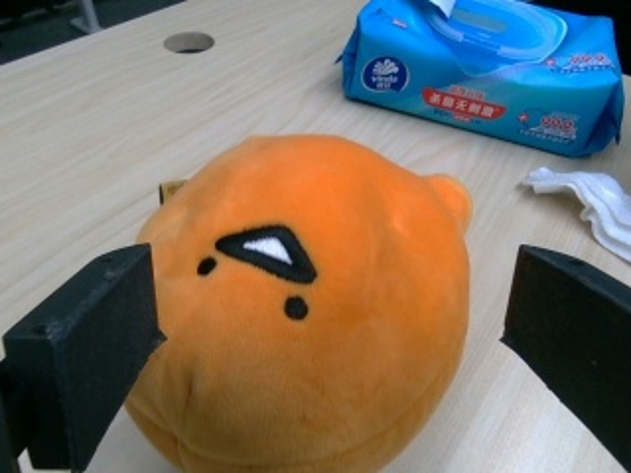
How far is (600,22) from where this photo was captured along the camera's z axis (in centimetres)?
35.2

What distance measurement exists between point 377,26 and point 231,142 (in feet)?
0.46

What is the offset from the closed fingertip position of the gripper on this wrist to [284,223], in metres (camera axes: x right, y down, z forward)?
(-0.012, -0.011, 0.005)

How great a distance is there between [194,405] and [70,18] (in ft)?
7.78

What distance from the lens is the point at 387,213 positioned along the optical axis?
137 millimetres

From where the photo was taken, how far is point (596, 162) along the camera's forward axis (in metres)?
0.33

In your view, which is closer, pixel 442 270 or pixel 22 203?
pixel 442 270

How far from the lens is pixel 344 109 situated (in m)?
0.35

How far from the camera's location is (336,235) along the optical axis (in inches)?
4.64

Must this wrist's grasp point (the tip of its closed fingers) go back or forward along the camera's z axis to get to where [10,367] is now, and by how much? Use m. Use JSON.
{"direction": "back", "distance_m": 0.056}

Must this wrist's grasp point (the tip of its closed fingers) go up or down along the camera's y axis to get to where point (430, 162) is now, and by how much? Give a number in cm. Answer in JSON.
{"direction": "up", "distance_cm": 6.1}

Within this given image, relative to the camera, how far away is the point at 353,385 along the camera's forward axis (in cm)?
10.8

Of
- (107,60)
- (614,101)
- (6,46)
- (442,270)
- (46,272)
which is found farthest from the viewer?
(6,46)

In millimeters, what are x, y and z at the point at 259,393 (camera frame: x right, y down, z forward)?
(-14, 38, 103)

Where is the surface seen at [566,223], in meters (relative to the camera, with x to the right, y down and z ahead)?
(0.162, -0.008, 0.284)

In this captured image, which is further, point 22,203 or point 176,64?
point 176,64

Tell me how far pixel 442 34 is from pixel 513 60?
0.05 meters

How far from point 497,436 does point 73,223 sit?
0.25 meters

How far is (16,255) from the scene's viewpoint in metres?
0.23

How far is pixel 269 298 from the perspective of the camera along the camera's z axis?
0.11m

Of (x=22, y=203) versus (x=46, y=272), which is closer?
(x=46, y=272)

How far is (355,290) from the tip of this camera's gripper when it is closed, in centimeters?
1.0

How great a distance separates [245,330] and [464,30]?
1.027ft

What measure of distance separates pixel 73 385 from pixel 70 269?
0.641 feet

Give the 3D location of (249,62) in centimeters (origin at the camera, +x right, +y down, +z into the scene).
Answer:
(-6.2, -16.3, 39.7)

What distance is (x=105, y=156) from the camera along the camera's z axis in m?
0.29

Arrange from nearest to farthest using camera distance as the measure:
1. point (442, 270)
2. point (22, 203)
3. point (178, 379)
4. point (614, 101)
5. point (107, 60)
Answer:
point (178, 379) < point (442, 270) < point (22, 203) < point (614, 101) < point (107, 60)
